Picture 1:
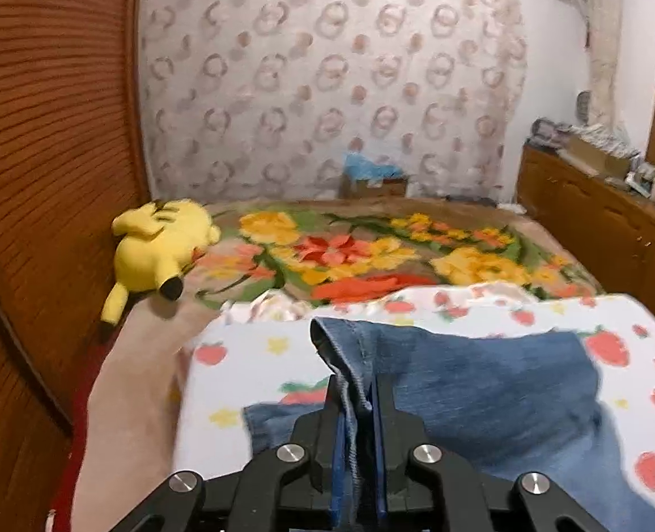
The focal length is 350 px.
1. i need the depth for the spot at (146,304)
Depth: 766 mm.
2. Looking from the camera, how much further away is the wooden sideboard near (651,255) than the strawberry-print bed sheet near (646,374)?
The wooden sideboard near (651,255) is farther by 772 mm.
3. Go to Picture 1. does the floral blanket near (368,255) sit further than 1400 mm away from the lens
no
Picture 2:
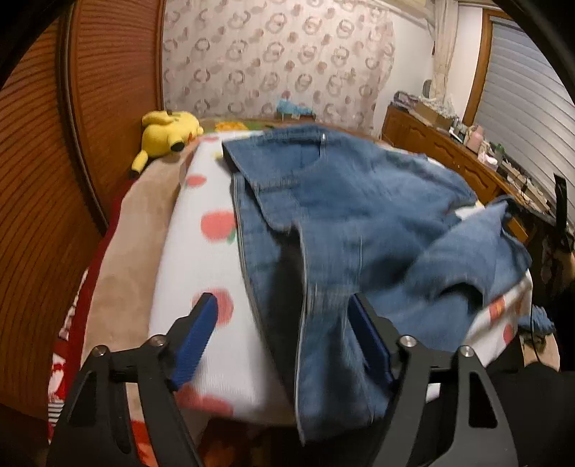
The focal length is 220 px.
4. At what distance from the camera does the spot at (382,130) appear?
Depth: 2061 mm.
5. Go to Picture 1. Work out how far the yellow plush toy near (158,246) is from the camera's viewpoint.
Roughly 784 mm.
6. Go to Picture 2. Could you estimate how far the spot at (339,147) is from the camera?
It's roughly 355 mm from the lens.
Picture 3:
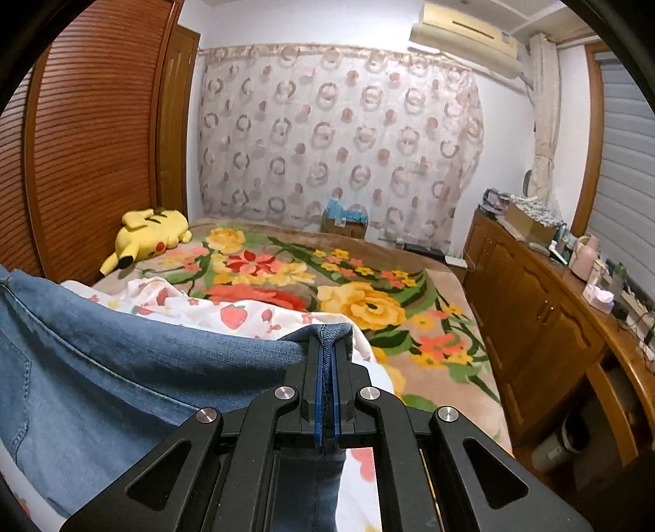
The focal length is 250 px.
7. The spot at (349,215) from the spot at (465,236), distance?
I get 938 mm.
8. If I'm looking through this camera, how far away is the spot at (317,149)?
That's 1789 mm.
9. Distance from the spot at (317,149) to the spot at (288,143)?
Around 231 mm, point to point.
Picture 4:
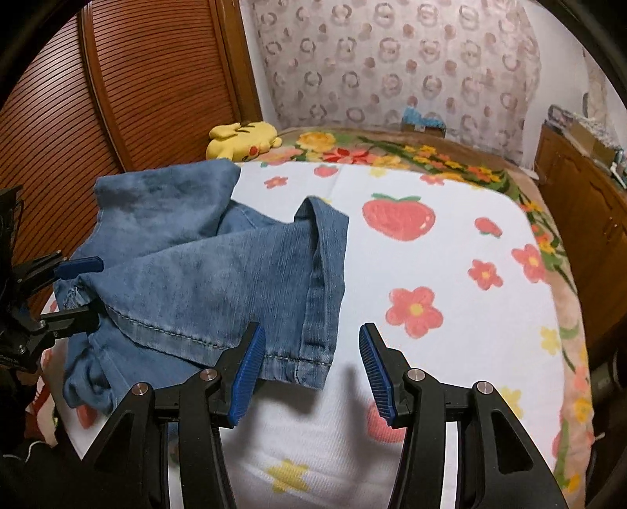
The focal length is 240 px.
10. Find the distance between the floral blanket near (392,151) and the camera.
About 1099 mm from the camera.
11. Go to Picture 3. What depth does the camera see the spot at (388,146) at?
The camera is 1694 mm from the spot at (388,146).
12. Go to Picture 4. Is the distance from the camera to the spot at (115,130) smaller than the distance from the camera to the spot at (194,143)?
yes
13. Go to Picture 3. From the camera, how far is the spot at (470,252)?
1802 mm from the camera.
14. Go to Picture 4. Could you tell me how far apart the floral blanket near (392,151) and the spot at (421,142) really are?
About 241 mm apart.
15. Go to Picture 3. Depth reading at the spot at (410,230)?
The depth is 1911 mm.
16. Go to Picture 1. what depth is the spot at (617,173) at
It's about 1365 mm away.
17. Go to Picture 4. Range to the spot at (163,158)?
It's roughly 784 mm from the lens.
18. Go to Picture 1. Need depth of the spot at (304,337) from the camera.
Depth: 363 mm.
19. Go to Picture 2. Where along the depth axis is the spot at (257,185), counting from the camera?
Its depth is about 253 mm.
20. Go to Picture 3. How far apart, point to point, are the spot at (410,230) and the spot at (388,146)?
That's roughly 655 mm.
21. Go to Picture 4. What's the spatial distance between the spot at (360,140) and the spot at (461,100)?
It's about 1001 mm.
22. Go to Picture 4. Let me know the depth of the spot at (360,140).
1209 mm from the camera.
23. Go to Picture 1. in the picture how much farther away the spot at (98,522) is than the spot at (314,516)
About 269 mm further away.
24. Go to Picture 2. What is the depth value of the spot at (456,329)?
Estimated at 113 mm.
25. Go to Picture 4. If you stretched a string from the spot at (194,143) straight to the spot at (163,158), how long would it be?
Straight line: 176 mm.
